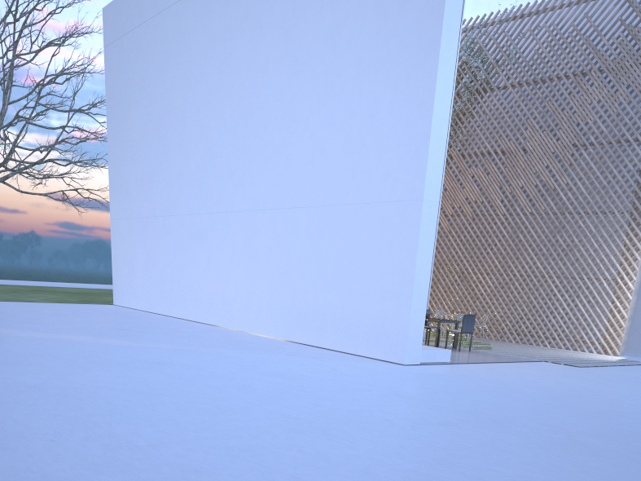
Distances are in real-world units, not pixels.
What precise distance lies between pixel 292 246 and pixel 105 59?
244 inches

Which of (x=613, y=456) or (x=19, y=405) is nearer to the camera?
(x=613, y=456)

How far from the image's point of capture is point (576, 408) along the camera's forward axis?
4.55 m

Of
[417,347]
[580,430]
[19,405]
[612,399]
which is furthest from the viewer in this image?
[417,347]

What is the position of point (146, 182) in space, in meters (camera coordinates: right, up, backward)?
(-2.62, 0.80, -11.26)

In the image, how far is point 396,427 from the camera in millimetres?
3510

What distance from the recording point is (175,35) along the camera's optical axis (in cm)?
1046

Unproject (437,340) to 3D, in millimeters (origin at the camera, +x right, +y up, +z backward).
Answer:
(1379, -1087, -8109)

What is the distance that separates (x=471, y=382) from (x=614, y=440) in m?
1.95

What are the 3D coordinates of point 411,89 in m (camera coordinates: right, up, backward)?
(0.76, 1.16, -6.63)

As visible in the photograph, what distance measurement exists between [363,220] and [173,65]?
15.3ft

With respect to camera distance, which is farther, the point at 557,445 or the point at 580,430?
the point at 580,430

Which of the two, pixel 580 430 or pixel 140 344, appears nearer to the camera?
pixel 580 430

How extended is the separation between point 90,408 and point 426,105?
13.3 ft

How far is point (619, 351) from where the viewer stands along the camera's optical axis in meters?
8.85

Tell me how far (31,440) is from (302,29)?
6035mm

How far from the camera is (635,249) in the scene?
8.99 meters

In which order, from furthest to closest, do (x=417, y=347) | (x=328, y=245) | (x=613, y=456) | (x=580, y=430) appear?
(x=328, y=245)
(x=417, y=347)
(x=580, y=430)
(x=613, y=456)

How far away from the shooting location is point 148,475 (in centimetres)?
235

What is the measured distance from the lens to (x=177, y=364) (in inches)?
213

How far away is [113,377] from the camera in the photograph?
4563mm

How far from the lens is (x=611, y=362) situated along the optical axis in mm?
7906

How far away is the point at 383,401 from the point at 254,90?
17.2ft
